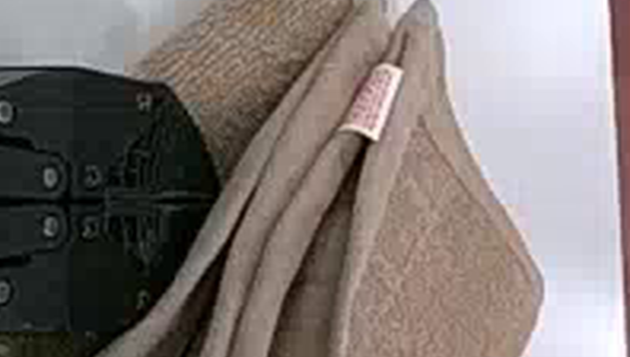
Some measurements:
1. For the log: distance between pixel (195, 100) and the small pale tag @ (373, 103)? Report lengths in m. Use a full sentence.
The distance from pixel (195, 100) to the small pale tag @ (373, 103) is 0.055 metres.
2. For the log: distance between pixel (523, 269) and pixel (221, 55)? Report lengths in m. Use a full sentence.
The distance from pixel (523, 269) to pixel (221, 55) is 0.195 metres.
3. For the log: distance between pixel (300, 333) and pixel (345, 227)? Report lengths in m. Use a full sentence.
The distance from pixel (300, 333) to pixel (345, 227) is 0.035 metres.
